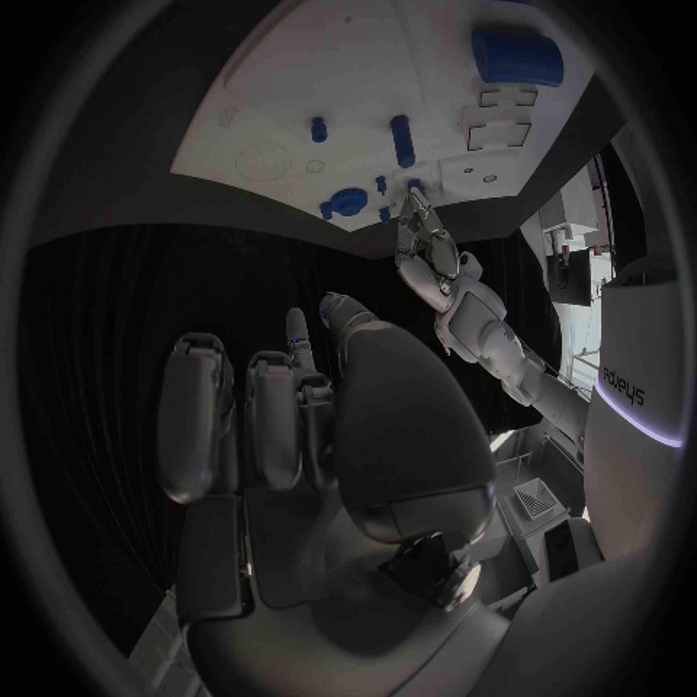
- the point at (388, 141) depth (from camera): 0.150 metres
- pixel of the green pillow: not found
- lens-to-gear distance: 0.271 metres
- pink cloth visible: no
